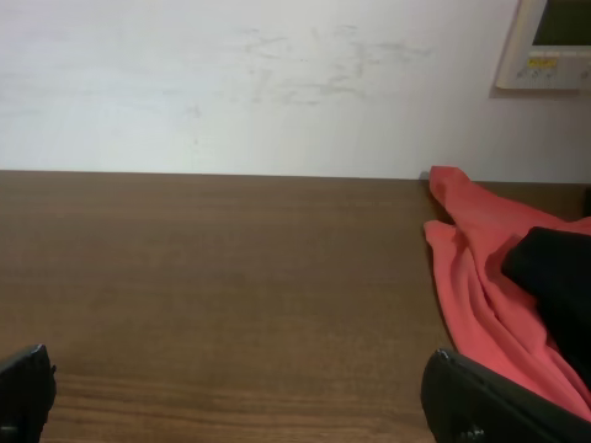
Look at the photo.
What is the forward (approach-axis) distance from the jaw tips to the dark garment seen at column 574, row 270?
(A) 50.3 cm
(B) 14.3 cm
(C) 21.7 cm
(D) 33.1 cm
C
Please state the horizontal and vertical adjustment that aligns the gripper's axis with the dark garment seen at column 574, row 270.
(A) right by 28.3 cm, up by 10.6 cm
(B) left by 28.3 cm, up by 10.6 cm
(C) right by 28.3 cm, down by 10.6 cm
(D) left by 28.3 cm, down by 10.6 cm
C
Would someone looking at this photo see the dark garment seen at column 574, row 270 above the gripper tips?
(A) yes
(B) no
A
